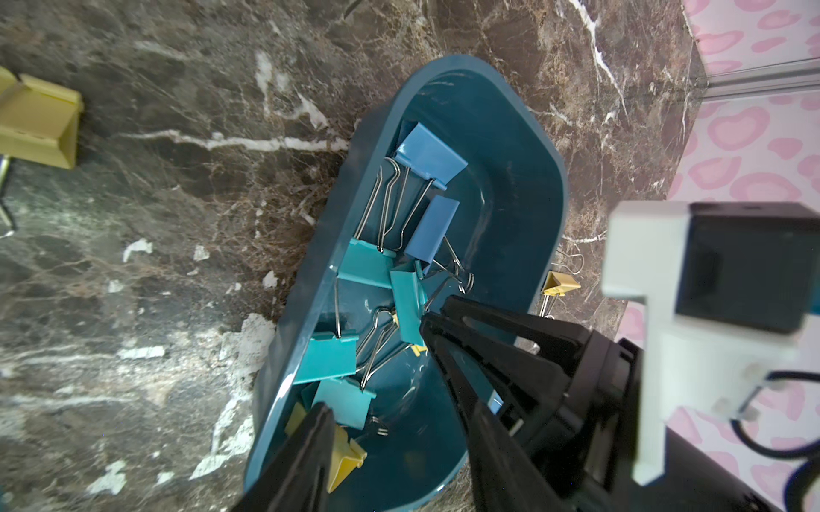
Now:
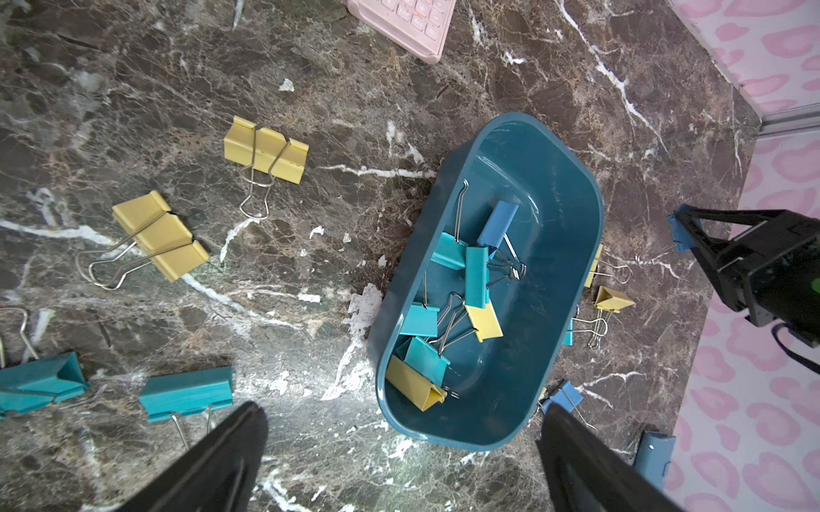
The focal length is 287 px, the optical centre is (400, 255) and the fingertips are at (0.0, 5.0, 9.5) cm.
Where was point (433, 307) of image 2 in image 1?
[349, 336]
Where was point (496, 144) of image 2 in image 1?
[435, 104]
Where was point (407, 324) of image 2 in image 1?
[304, 369]
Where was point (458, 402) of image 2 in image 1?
[385, 439]
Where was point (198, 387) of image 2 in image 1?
out of view
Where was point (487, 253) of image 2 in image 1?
[418, 273]
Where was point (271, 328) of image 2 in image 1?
[71, 411]
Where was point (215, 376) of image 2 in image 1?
out of view
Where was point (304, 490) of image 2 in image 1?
out of view
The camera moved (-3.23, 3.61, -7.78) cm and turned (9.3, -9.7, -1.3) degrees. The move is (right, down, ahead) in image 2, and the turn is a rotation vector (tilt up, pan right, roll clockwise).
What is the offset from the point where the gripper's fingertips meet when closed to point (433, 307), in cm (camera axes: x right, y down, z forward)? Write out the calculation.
Match in image 1: (349, 336)
Lens distortion: small
With the camera's turn undone = (349, 336) rotated by (-9.3, 9.7, 1.3) degrees = (394, 387)
Disparity in y = 387 − 307 = 80 px
Pixels from centre = 387 − 255 = 132 px
Depth = (focal length × move down − pixels from centre × move ahead) ÷ disparity = (287 × 3.61 − 132 × (-7.78)) ÷ 80 = (1036.07 − (-1026.96)) ÷ 80 = 2063.03 ÷ 80 = 25.8 cm
Right of the camera ≈ 2.9 cm
Down from the camera ≈ 4.4 cm
Offset = (right, down, depth) − fingertips = (2.9, 4.4, 25.8) − (0.0, 5.0, 9.5) = (2.9, -0.6, 16.3) cm
Between the fingers? no
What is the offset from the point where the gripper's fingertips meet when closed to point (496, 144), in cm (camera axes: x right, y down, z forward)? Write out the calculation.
Match in image 1: (435, 104)
Lens distortion: small, but non-square pixels can throw off triangulation
Estimated depth ≈ 25.3 cm
Right of the camera ≈ 8.5 cm
Down from the camera ≈ -9.2 cm
Offset = (right, down, depth) − fingertips = (8.5, -9.2, 25.3) − (0.0, 5.0, 9.5) = (8.5, -14.2, 15.8) cm
Between the fingers? no
